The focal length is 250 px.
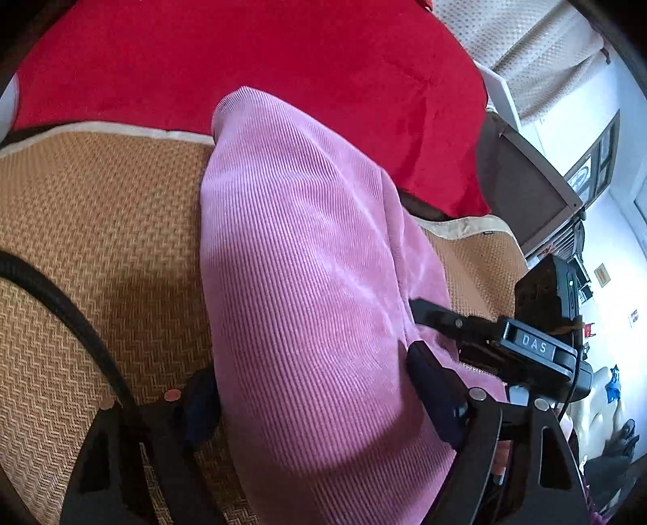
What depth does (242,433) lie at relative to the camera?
7.7 cm

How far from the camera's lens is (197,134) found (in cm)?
26.5

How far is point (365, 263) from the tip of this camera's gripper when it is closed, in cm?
4.7

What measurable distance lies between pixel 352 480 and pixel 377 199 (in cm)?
16.9

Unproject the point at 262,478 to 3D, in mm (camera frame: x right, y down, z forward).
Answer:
(-23, 78, 70)

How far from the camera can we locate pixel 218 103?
0.269 meters

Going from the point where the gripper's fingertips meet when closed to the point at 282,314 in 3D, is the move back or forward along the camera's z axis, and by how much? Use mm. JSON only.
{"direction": "back", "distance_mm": 45}

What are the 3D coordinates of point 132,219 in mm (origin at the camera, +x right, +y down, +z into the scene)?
(-147, -45, 148)

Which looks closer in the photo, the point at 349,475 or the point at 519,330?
the point at 349,475

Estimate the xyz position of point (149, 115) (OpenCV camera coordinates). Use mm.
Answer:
(-240, -225, 227)

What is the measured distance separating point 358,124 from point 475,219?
39.9cm

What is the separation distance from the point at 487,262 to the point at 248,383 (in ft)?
2.004

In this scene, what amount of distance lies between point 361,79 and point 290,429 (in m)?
0.482

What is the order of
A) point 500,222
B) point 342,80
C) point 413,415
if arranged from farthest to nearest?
point 500,222 → point 342,80 → point 413,415

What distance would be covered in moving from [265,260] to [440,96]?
582 millimetres

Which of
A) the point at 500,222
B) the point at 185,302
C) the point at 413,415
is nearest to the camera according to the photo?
the point at 413,415

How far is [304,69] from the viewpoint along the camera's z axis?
0.293 m

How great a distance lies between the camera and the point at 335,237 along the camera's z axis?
11.7cm

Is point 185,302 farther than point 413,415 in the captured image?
Yes

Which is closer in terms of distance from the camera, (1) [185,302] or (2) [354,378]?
(2) [354,378]

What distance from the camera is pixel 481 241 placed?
52.9 centimetres

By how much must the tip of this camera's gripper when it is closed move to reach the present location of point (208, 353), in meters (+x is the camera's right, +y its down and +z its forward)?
(-0.068, 0.011, 0.003)

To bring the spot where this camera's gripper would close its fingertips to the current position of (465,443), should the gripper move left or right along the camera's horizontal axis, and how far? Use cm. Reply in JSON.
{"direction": "right", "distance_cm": 4.2}

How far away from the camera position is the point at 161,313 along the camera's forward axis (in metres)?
0.129

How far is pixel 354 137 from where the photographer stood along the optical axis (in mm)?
381

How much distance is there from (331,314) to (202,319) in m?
0.095

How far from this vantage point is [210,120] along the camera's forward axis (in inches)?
10.87
